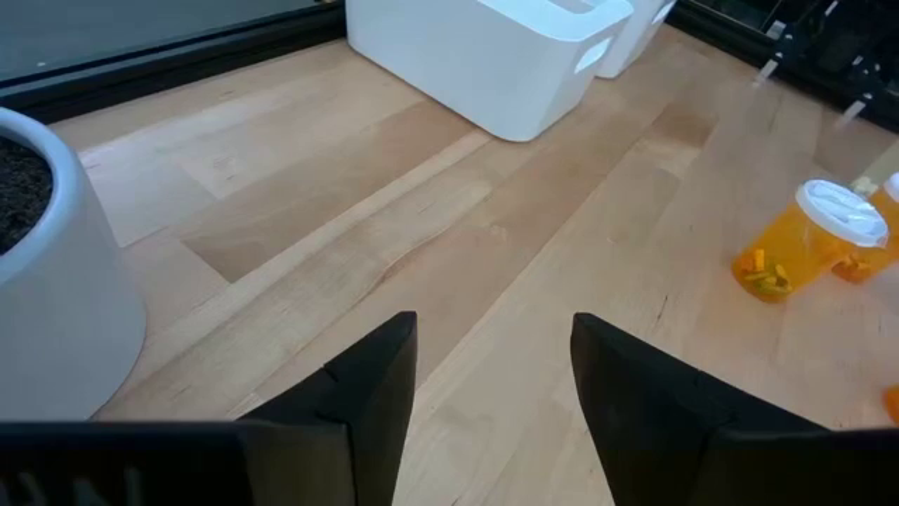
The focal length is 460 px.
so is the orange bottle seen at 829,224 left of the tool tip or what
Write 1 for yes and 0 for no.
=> 0
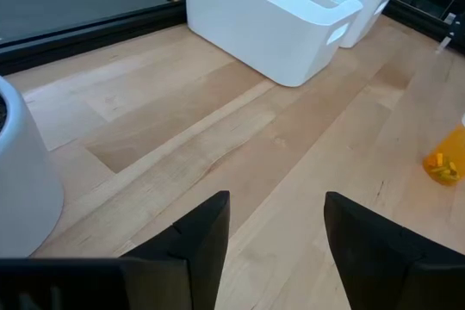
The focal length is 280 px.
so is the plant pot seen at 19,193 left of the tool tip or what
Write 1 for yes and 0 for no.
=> 1
